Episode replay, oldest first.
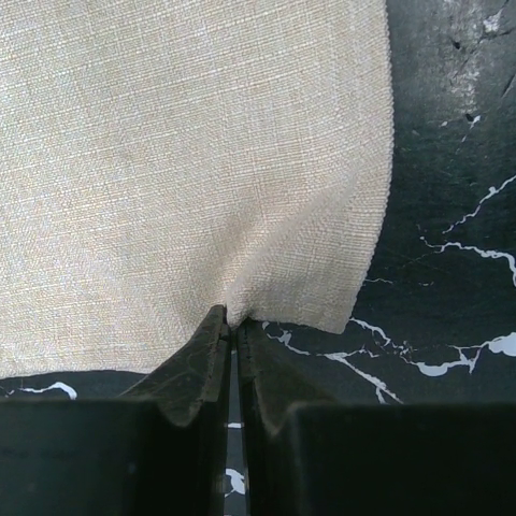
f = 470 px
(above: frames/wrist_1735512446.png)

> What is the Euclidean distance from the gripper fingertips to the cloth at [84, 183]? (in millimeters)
roughly 68 millimetres
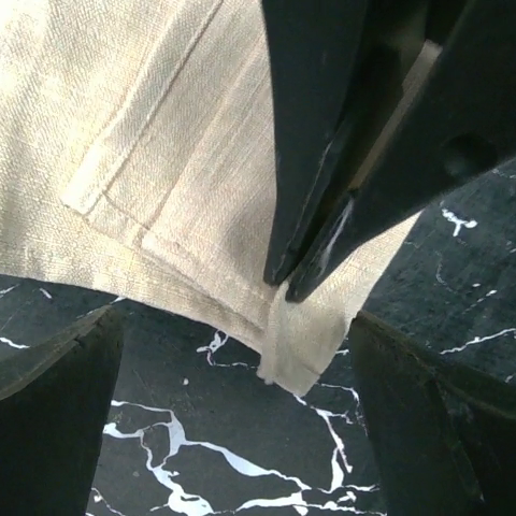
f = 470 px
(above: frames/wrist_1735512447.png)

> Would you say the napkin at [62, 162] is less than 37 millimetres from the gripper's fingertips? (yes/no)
No.
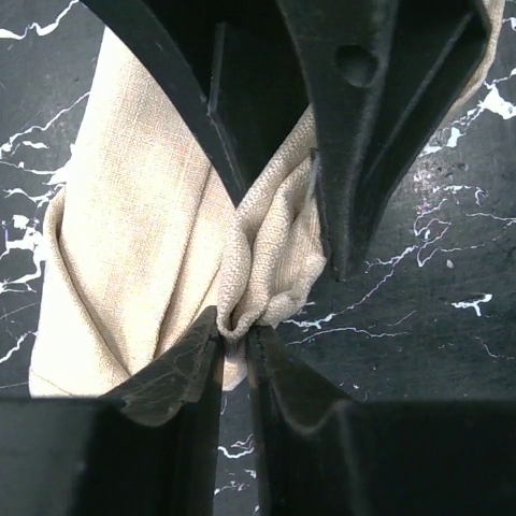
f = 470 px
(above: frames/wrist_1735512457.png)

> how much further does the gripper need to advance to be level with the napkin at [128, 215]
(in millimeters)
That'd be 54 millimetres.
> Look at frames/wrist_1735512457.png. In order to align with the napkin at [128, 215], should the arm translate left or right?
From what I can see, left.
